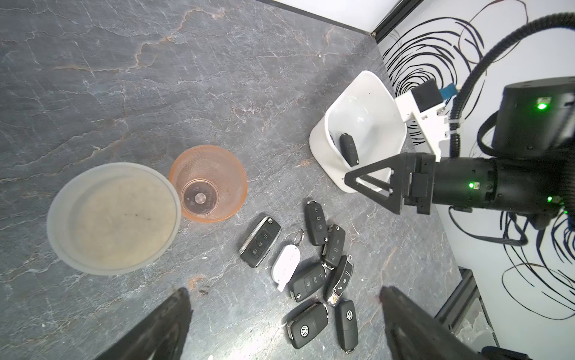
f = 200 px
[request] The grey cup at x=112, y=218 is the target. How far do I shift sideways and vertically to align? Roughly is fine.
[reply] 10 cm to the left; 1 cm up
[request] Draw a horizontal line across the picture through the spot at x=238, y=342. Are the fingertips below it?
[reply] no
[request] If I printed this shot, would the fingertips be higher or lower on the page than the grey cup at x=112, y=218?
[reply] lower
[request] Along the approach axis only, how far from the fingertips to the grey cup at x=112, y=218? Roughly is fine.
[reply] 4 cm
